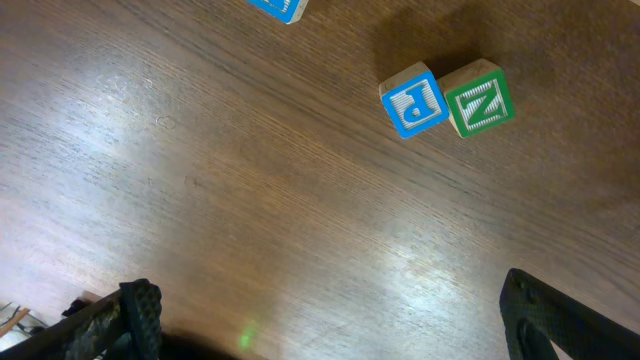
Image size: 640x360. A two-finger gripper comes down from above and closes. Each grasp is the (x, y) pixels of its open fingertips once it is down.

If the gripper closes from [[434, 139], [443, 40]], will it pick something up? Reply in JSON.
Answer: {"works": true}

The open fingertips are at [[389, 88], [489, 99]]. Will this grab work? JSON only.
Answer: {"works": false, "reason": "too_narrow"}

